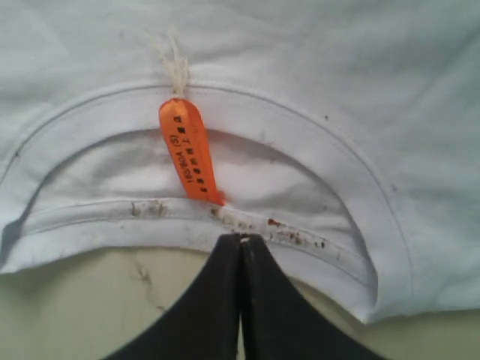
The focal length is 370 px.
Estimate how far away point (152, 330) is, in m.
0.067
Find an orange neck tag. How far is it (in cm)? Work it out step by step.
Position in the image: (184, 131)
Edge pixels: (172, 98), (209, 201)
Size in the image = √((209 − 172)² + (201 − 98)²) = 109 px
True size ≈ 4.7 cm
Distance = focal length × true size ÷ size in the image = 370 × 4.7 ÷ 109 = 16.0 cm
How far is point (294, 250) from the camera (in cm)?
16.9
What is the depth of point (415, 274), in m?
0.164
